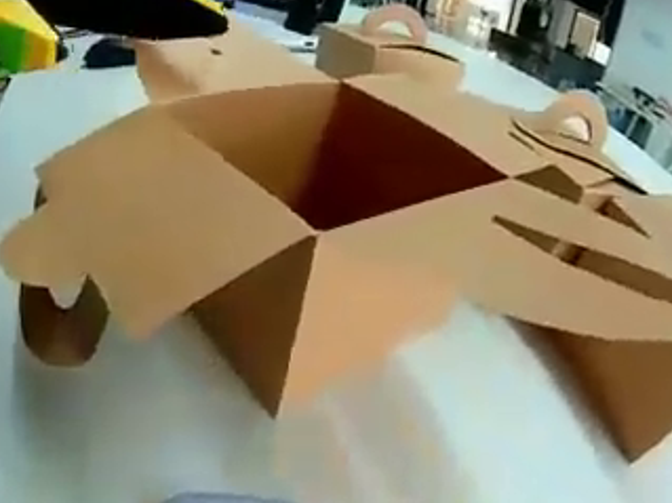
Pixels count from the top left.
Please compute the straight-line distance between the surface at (76, 87) and the surface at (468, 158). Answer in a sentence.
The actual distance between the surface at (76, 87) and the surface at (468, 158) is close to 42.6 cm.
Please compute the straight-line distance between the surface at (428, 421) and the surface at (20, 392). Answer in a sentence.
The actual distance between the surface at (428, 421) and the surface at (20, 392) is close to 16.2 cm.
Please compute the straight-line distance between the surface at (182, 455) and the surface at (310, 388). Answer in a sentence.
The actual distance between the surface at (182, 455) and the surface at (310, 388) is close to 5.1 cm.
Say which is nearer to the lens: the surface at (76, 87) or the surface at (182, 455). Answer in a sentence.
Depth-wise, of the surface at (76, 87) and the surface at (182, 455), the nearer is the surface at (182, 455).
